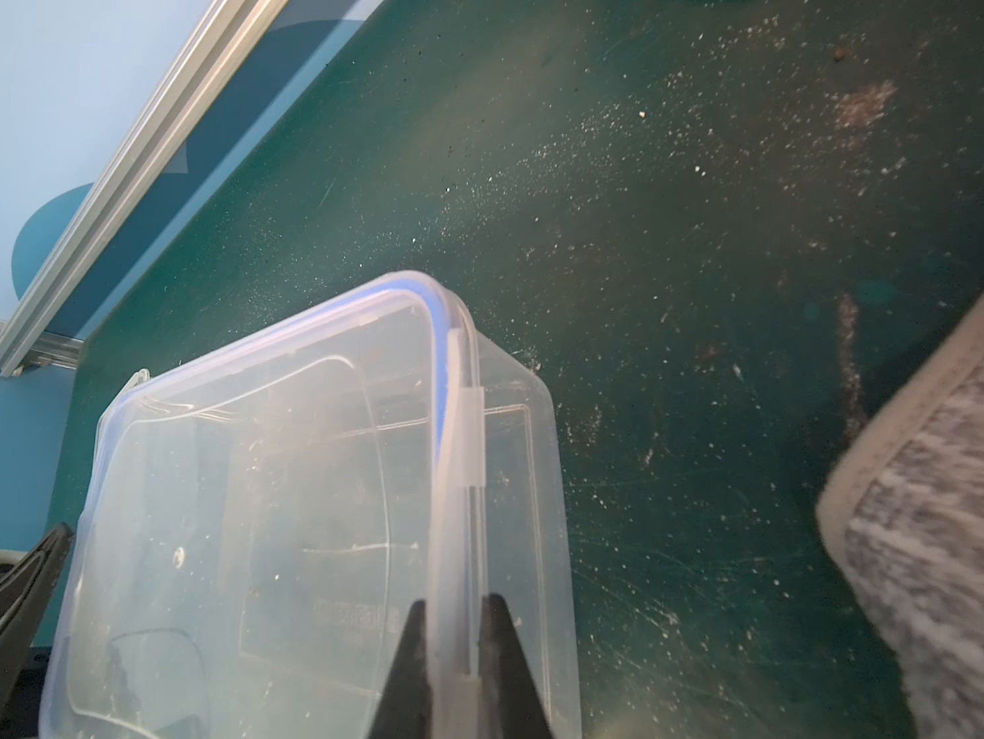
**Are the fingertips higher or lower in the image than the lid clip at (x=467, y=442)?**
Lower.

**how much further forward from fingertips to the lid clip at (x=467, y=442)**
2.1 centimeters.

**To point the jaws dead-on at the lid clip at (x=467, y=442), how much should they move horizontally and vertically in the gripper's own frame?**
0.5 centimeters right, then 3.1 centimeters up.

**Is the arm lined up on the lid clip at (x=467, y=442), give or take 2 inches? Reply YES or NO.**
YES.

